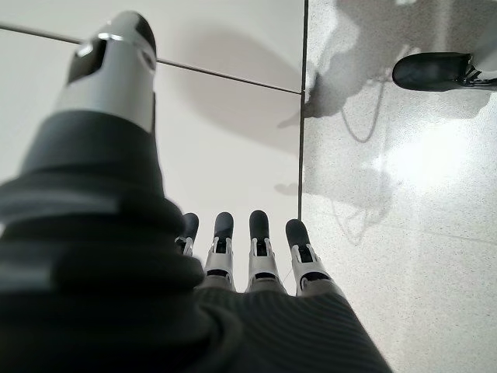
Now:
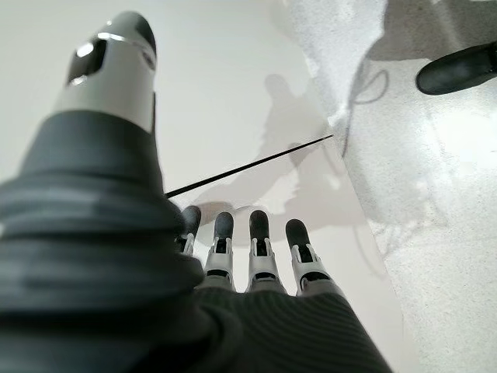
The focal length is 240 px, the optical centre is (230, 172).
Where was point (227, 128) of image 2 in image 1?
[174, 21]
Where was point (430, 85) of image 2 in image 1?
[402, 77]
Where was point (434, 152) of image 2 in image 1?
[377, 140]
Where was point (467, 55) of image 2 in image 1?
[442, 58]
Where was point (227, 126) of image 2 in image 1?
[176, 19]
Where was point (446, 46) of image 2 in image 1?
[433, 43]
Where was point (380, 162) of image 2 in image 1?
[332, 135]
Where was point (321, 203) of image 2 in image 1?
[253, 140]
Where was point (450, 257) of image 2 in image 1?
[350, 228]
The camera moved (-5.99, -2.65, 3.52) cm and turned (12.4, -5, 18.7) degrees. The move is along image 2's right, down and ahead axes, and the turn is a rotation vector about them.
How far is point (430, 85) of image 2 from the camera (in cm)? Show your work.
In image 1: (402, 77)
Lens distortion: too large to triangulate
Depth ≈ 49.1 cm
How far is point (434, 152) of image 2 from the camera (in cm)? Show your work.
In image 1: (377, 140)
Lens distortion: too large to triangulate
Depth ≈ 51.3 cm
